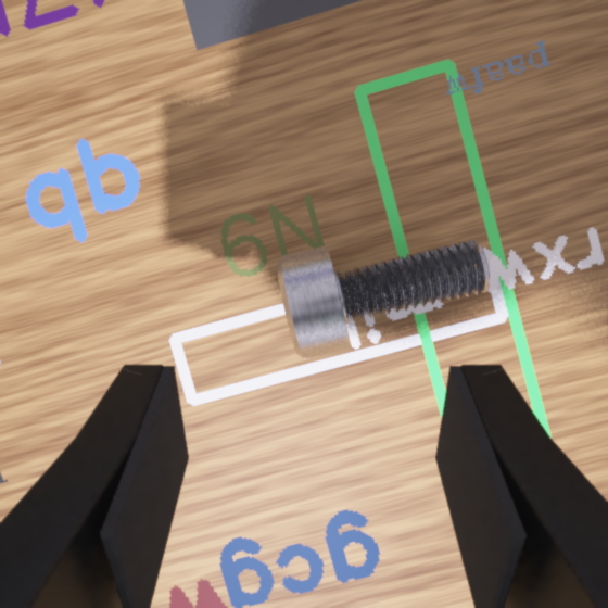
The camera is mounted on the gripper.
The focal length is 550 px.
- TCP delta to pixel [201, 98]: left 3 cm, up 4 cm, forward 10 cm
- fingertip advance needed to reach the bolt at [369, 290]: 6 cm
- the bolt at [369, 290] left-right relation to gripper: right
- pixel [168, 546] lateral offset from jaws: left 5 cm
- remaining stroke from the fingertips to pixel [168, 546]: 4 cm
